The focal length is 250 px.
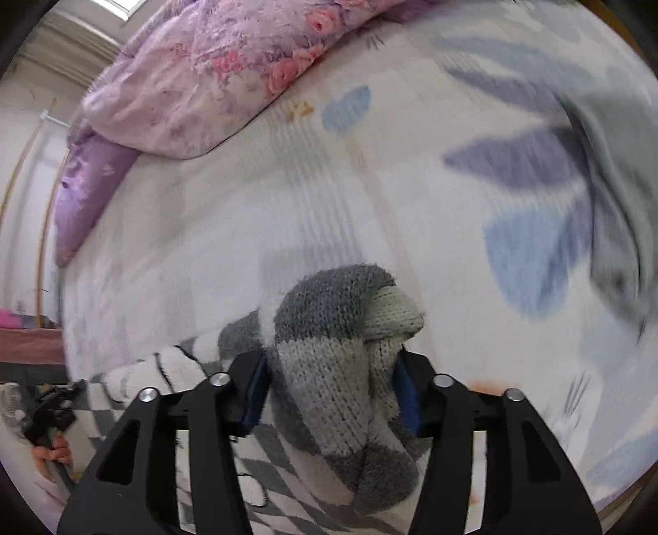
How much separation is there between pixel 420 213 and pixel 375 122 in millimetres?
131

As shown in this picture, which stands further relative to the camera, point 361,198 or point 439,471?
point 361,198

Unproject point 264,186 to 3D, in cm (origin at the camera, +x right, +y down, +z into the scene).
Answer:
(-8.5, -10.9, 31.3)

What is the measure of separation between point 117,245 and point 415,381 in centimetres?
68.0

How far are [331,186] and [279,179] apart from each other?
2.93 inches

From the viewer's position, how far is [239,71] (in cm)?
22.7

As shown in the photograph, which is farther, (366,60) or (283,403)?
(366,60)

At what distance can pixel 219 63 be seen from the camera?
0.226 m

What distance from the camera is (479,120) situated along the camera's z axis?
0.221 m

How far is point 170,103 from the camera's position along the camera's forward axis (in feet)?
0.937

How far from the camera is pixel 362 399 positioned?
8.5 centimetres

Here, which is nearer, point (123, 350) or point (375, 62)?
point (375, 62)

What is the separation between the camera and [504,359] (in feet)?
0.611

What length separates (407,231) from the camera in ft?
0.789

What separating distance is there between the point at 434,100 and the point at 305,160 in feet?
0.597

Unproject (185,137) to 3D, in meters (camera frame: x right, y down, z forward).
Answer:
(-0.204, -0.187, 0.283)

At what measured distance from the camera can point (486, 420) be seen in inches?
2.30
